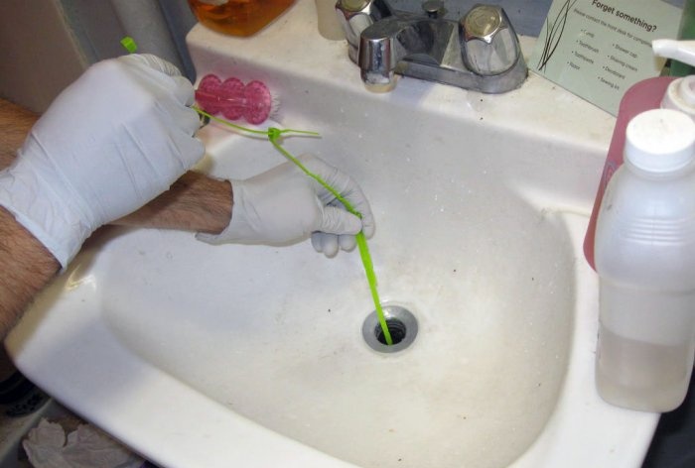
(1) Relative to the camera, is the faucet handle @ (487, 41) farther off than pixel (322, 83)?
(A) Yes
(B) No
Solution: B
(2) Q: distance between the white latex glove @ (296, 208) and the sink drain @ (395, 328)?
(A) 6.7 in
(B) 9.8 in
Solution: A
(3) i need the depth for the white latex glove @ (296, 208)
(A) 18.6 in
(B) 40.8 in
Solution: B
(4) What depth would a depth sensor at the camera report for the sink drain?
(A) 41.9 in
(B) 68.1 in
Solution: A
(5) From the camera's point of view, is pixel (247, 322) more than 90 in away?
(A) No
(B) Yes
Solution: A
